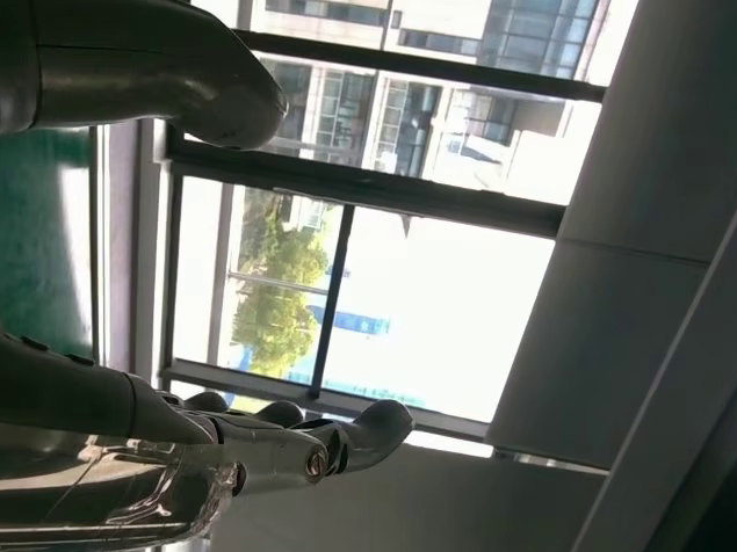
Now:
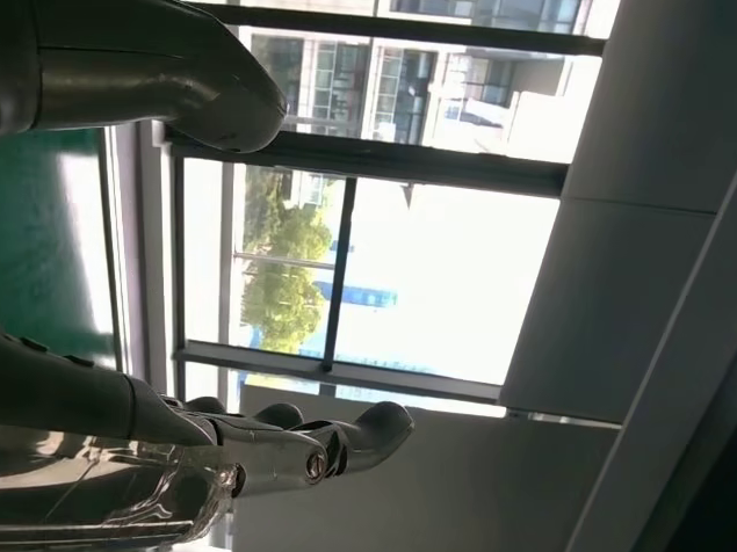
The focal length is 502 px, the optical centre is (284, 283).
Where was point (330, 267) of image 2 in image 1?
[323, 292]
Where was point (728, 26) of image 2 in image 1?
[725, 81]
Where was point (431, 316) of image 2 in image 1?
[422, 348]
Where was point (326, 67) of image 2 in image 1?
[332, 95]
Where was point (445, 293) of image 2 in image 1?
[437, 326]
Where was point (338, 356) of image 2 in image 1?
[326, 384]
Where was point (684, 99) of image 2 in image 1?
[681, 149]
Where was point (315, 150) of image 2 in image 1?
[315, 176]
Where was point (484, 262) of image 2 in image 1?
[478, 297]
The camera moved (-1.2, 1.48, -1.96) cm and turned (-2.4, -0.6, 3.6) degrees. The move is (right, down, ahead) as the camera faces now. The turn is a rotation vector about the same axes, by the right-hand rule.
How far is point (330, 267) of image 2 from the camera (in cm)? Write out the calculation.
Same point in image 1: (323, 292)
Lens distortion: small
Without the rotation = (323, 292) rotated by (2.4, 0.6, -3.6) degrees = (328, 268)
Shift in x = 328 - 330 = -2 px, too small to triangulate
Estimated depth: about 311.6 cm
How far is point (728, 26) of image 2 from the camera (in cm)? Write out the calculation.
Same point in image 1: (725, 81)
Lens distortion: small
Without the rotation = (725, 81) rotated by (2.4, 0.6, -3.6) degrees = (728, 26)
Shift in x = 728 - 728 = 0 px, too small to triangulate
Estimated depth: about 212.6 cm
